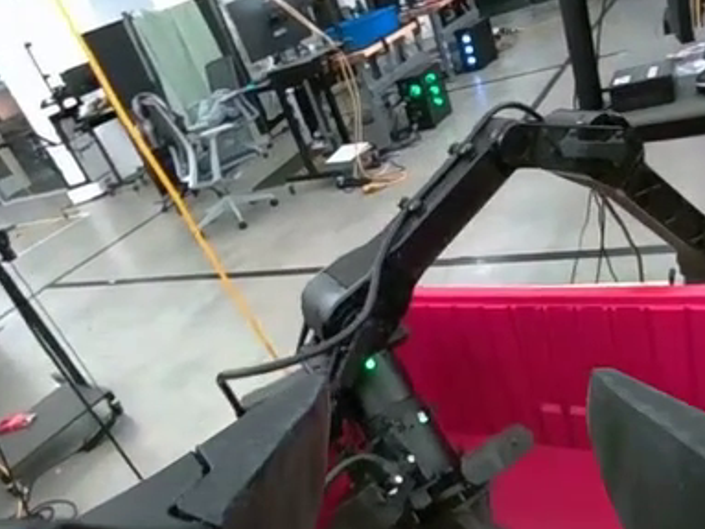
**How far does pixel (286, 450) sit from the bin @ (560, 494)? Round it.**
That's roughly 0.6 m.

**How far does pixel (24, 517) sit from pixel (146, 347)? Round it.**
That's roughly 1.2 m.

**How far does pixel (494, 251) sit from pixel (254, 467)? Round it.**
That's roughly 3.2 m.

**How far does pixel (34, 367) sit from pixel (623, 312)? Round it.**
That's roughly 3.8 m.

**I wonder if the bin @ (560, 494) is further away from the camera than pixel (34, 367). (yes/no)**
no

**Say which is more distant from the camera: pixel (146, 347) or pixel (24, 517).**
Pixel (146, 347) lies farther out.

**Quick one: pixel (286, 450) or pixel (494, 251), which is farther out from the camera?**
Probably pixel (494, 251).

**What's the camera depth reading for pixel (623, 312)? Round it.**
0.5 m or so.

